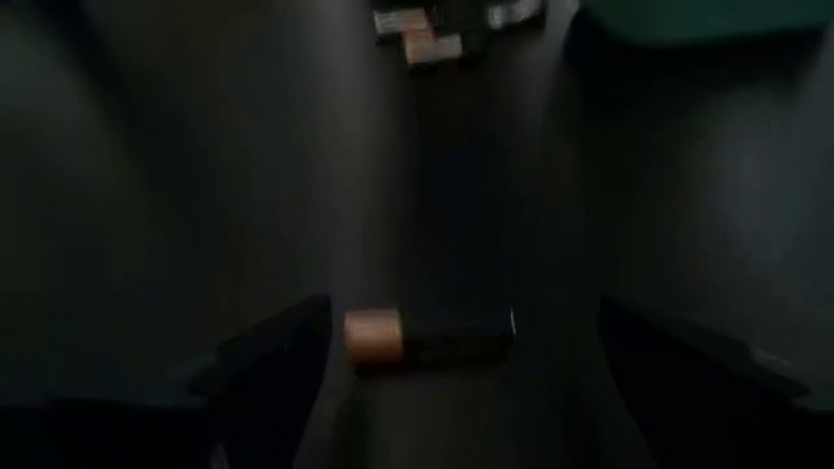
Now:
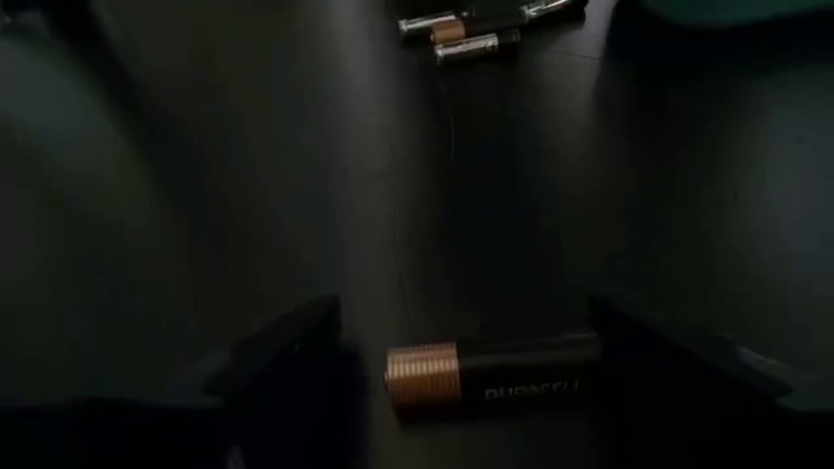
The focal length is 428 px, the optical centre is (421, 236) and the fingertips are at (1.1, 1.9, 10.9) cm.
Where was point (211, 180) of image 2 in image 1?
[202, 178]
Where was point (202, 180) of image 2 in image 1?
[194, 179]
